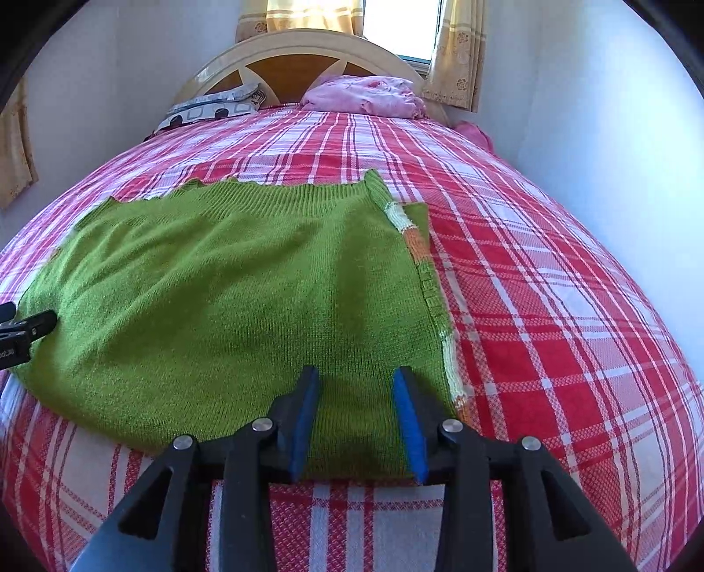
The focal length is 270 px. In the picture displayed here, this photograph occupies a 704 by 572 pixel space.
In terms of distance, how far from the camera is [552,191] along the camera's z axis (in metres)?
1.233

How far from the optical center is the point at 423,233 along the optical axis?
0.207 meters

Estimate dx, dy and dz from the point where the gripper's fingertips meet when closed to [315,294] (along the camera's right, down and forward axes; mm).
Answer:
(-20, -40, 3)

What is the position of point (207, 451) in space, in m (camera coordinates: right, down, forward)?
(-0.044, 0.045, 0.063)

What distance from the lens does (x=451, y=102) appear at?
119.5cm

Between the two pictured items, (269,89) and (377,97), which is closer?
(377,97)

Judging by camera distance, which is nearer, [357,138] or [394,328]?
[394,328]

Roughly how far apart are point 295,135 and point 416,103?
32.38 inches

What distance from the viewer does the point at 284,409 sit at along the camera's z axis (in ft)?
0.266

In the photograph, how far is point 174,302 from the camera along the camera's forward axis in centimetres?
11.7

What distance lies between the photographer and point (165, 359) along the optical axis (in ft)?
0.331

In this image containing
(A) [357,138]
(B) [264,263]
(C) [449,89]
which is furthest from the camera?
(C) [449,89]

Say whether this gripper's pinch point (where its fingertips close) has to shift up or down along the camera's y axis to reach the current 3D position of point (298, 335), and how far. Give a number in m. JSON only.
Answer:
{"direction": "up", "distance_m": 0.021}

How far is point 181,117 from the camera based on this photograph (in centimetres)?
94.0

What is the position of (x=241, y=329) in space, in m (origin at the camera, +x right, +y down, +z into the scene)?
(-0.052, 0.013, 0.116)

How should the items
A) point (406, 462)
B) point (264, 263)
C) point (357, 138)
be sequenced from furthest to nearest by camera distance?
point (357, 138) → point (264, 263) → point (406, 462)

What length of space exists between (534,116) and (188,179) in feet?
6.776

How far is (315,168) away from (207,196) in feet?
0.528

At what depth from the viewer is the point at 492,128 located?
54.39 inches

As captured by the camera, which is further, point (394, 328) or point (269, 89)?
point (269, 89)

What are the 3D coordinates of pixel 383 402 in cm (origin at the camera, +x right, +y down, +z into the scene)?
(1.2, 4.1, 10.5)

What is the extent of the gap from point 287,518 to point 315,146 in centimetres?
52.8

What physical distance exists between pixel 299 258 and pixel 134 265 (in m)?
0.119

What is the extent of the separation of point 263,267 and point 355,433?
10.1 cm

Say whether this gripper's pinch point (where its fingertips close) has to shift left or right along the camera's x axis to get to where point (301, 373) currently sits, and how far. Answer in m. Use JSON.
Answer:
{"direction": "left", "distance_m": 0.022}

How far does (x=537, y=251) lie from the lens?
232 mm

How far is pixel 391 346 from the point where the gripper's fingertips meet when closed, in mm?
25
